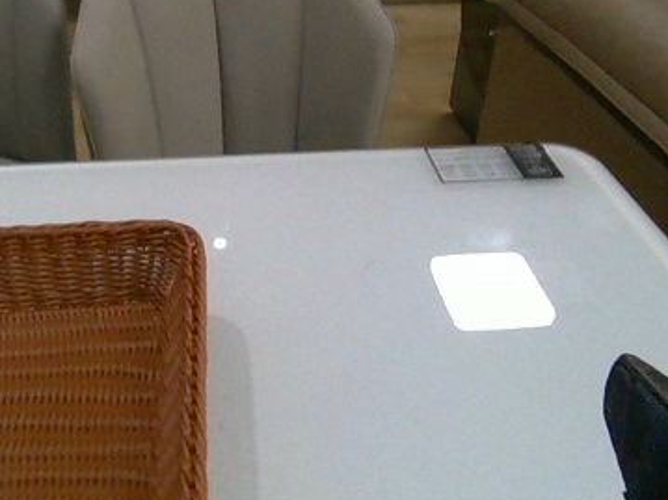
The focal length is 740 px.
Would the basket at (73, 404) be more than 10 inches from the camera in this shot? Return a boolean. True
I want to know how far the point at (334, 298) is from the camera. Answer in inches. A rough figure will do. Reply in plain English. Roughly 26 inches.
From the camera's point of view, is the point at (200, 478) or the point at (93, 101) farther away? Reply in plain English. The farther one is the point at (93, 101).
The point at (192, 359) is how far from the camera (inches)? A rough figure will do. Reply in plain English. Roughly 18 inches.
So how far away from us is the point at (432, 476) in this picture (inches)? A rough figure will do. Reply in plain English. 20 inches from the camera.
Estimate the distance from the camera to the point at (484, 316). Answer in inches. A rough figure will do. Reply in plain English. 26 inches from the camera.
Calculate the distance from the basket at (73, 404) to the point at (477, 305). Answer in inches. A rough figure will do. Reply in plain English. approx 14 inches
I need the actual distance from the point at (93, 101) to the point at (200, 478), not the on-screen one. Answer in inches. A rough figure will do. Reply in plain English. That's roughly 25 inches.
